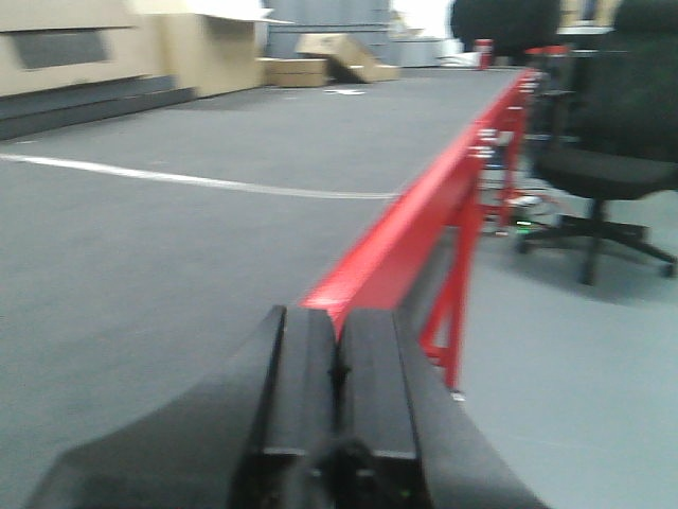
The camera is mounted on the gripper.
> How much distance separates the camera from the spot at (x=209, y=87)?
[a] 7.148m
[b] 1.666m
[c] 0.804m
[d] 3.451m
[b] 1.666m
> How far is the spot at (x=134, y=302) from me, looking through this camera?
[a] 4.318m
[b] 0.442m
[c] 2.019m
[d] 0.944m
[b] 0.442m
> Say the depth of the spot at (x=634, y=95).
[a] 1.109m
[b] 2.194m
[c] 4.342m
[b] 2.194m
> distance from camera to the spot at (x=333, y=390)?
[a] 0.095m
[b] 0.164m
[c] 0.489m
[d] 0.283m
[a] 0.095m
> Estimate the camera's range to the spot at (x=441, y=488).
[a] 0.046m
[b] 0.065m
[b] 0.065m
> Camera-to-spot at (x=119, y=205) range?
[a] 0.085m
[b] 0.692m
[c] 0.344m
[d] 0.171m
[b] 0.692m
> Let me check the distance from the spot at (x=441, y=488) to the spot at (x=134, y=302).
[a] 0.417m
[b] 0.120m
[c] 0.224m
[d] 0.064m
[a] 0.417m
